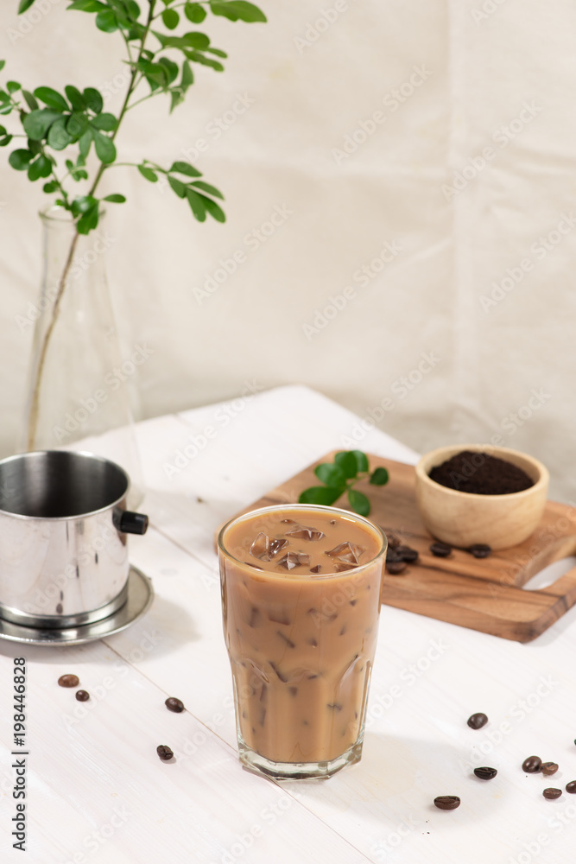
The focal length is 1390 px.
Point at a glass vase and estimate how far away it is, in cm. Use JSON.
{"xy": [80, 355], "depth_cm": 100.9}
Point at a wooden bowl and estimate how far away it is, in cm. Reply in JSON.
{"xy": [480, 510], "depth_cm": 98.3}
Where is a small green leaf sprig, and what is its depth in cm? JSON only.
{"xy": [344, 481], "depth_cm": 105.9}
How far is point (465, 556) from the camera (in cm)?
99.3
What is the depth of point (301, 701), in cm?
78.2
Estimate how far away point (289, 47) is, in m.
1.250
